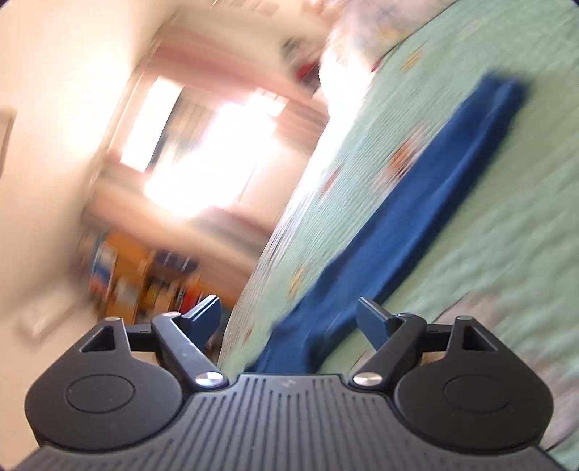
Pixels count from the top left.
> For the spot at (245, 266) and the spot at (442, 279), whose distance to the camera is larger?
Probably the spot at (245, 266).
> Need depth of the spot at (253, 218) from the camera. Answer in feet.
8.3 ft from the camera.
> What's the distance from my viewpoint to the spot at (339, 209) (feet)?
It's roughly 1.7 ft from the lens.
> Does the gap between the lens and the spot at (491, 252) exceed 0.7 ft? Answer yes or no.
no
> please estimate depth for the spot at (262, 239)
Answer in feet.
8.4 ft, roughly.
> Roughly how far is the spot at (172, 251) from the spot at (253, 218) in the actual scene (feet)?
I get 2.9 ft.
